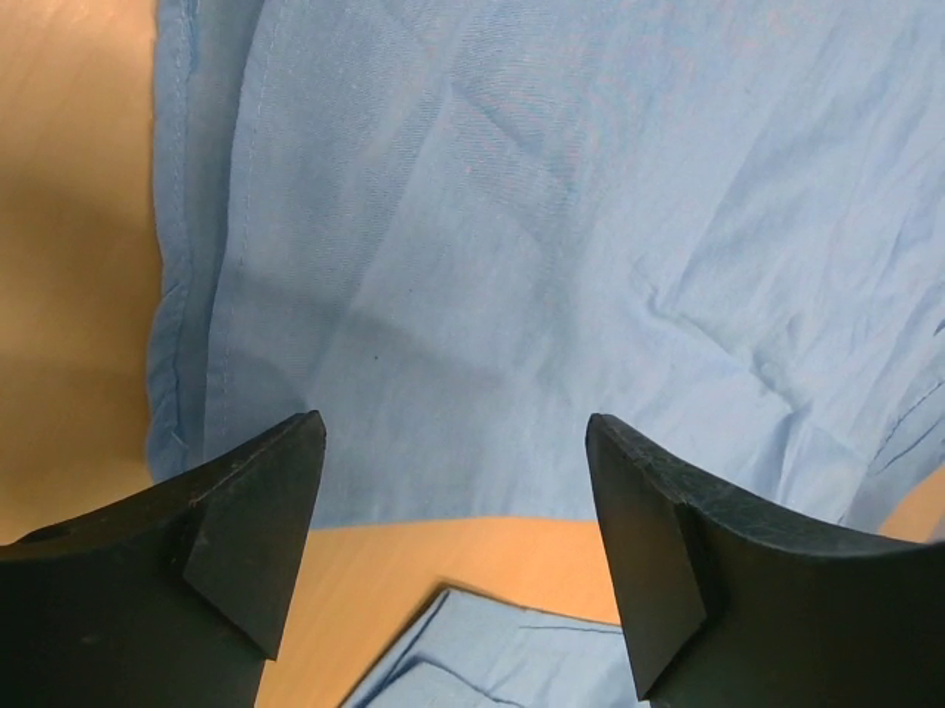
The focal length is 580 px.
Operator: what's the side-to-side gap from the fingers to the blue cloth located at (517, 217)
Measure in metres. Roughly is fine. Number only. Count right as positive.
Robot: +0.02
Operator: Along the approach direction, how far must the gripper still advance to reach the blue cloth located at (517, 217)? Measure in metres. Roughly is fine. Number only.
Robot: 0.06
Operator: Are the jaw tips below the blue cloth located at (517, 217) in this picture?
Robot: yes
